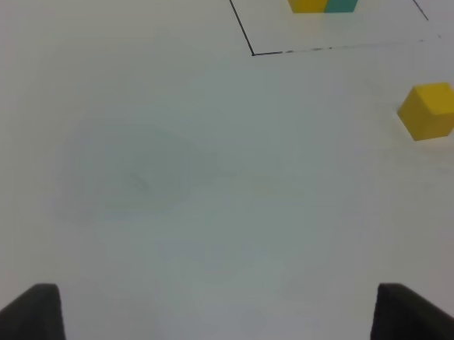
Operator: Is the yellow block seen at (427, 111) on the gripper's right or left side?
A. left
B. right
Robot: B
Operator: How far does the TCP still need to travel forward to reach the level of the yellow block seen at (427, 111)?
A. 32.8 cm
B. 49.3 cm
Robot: A
